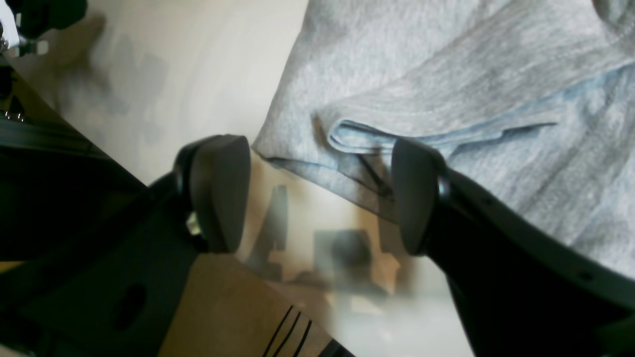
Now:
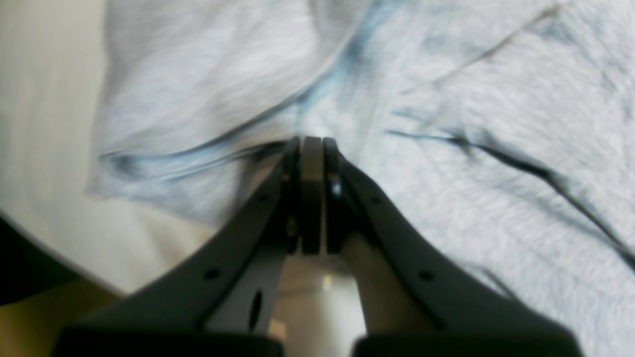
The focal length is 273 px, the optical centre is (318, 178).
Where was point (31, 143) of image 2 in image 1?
[173, 100]
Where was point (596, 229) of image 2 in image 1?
out of view
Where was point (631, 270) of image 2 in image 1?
out of view
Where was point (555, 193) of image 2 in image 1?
out of view
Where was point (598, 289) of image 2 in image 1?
out of view
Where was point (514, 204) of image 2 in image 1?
out of view
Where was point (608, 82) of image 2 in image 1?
out of view
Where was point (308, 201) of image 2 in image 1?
moved
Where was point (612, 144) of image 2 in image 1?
out of view
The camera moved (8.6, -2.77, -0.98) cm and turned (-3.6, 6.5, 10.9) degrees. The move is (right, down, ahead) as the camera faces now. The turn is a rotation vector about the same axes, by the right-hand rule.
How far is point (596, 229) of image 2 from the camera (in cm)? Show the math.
Match in image 1: out of view, so can't triangulate
Estimated depth ~ 11.9 cm
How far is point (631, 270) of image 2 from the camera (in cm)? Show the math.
Match in image 1: out of view, so can't triangulate
Estimated depth ~ 11.6 cm
